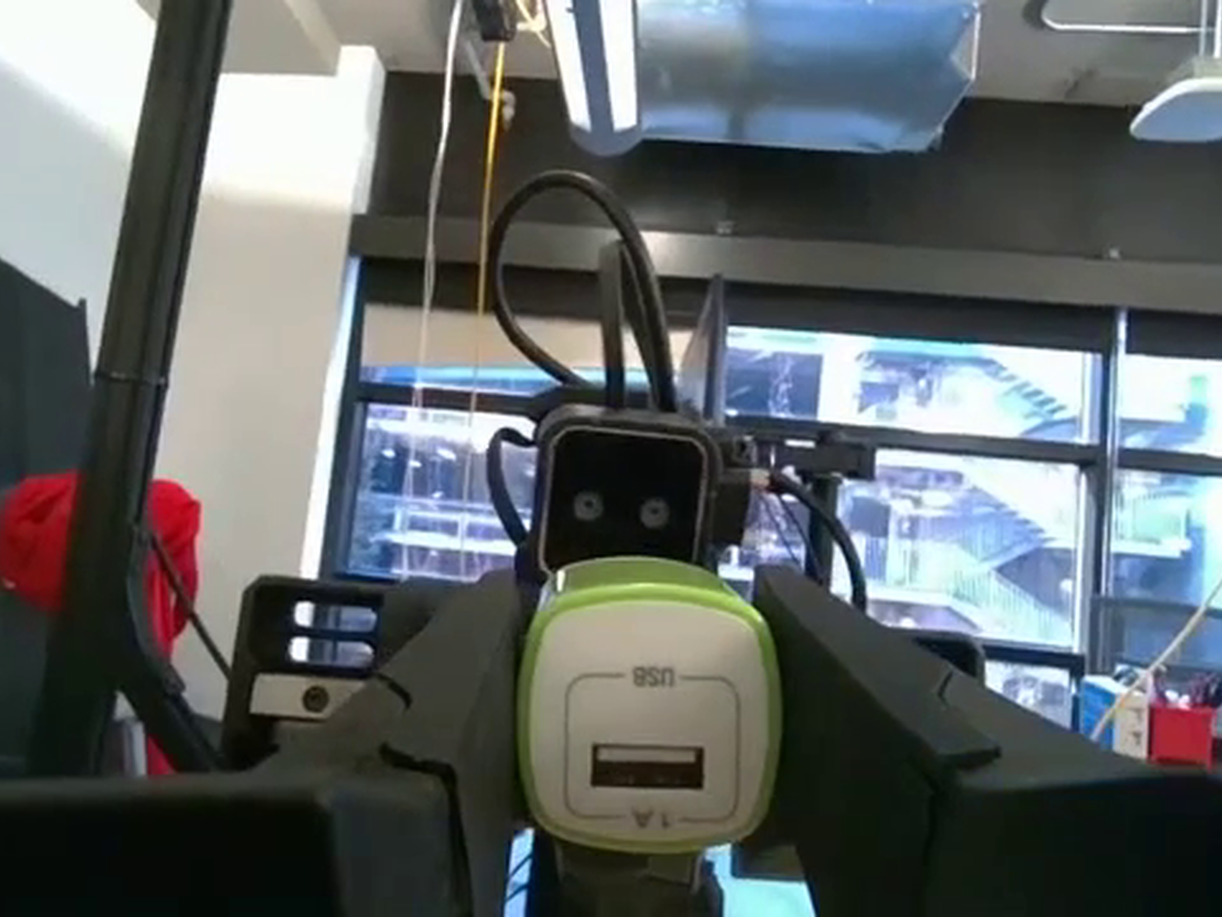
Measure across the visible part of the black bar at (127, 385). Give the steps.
Physical size ≈ 4.0 cm
Opposite edges: (96, 380), (161, 392)
Apparent size = sqrt((161 - 96)^2 + (392 - 380)^2) = 66 px
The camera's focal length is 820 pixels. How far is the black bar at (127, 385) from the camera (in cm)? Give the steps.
Distance = focal length * physical size / apparent size = 820 * 4.0 / 66 = 49.7 cm
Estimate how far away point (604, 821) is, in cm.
8.7
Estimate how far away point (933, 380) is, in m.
3.417
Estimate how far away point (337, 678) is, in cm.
19.3
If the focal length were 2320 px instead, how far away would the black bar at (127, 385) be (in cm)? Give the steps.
Distance = focal length * physical size / apparent size = 2320 * 4.0 / 66 = 140.6 cm
